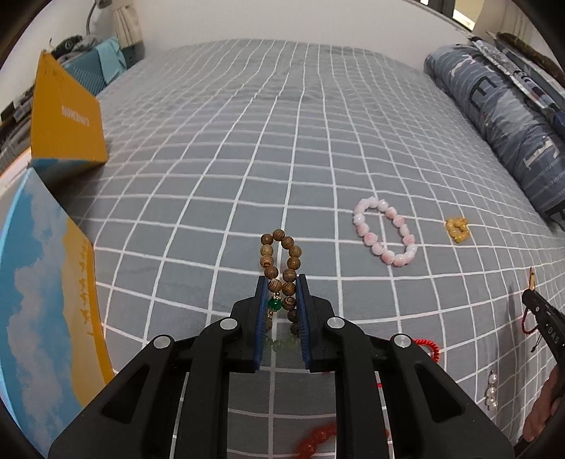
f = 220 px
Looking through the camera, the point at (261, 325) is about 7.8 cm away.
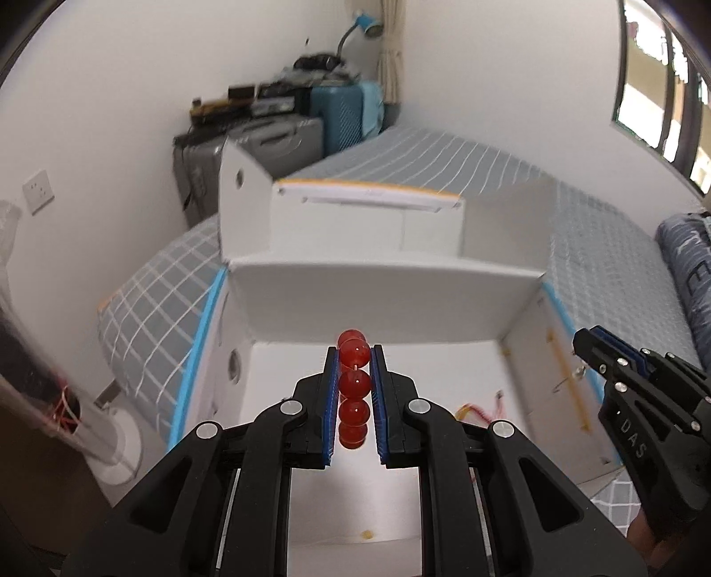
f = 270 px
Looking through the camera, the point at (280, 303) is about 26.5 cm away.
